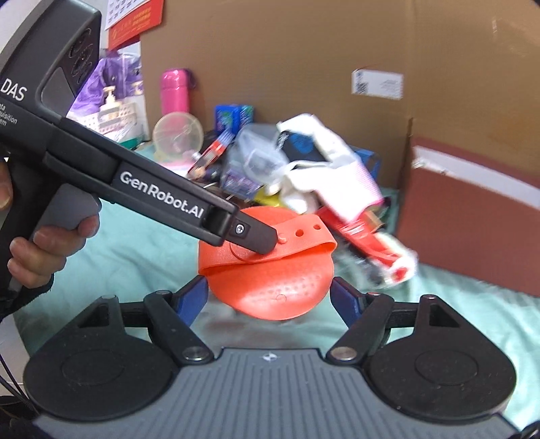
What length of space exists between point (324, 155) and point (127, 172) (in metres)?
0.256

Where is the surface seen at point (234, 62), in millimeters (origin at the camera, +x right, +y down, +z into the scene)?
(-78, -319, 419)

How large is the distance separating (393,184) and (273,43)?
0.325 meters

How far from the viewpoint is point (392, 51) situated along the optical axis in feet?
0.930

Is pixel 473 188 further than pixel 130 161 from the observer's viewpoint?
Yes

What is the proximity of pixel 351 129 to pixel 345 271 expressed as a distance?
0.855ft

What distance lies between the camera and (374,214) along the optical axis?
10.22 inches

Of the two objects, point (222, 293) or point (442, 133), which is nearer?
point (222, 293)

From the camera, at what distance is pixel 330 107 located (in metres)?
0.383

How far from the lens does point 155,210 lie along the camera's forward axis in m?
0.087

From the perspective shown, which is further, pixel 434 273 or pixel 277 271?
pixel 434 273

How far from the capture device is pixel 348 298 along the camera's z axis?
0.346ft

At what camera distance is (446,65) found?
248mm

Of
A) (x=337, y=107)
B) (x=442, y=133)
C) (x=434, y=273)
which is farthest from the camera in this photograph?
(x=337, y=107)

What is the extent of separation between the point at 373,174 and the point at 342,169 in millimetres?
53

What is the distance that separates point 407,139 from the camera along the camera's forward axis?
34.3 centimetres

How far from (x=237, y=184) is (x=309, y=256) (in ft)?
0.494

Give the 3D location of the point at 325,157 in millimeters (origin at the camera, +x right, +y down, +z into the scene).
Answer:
(64, -82, 300)

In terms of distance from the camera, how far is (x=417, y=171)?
0.203m

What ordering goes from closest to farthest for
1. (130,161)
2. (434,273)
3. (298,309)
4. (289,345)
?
(130,161)
(298,309)
(289,345)
(434,273)

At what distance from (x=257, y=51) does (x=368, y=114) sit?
9.19 inches

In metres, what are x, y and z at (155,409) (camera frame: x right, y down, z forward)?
(-0.024, 0.038, 0.037)

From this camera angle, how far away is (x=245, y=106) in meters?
0.436
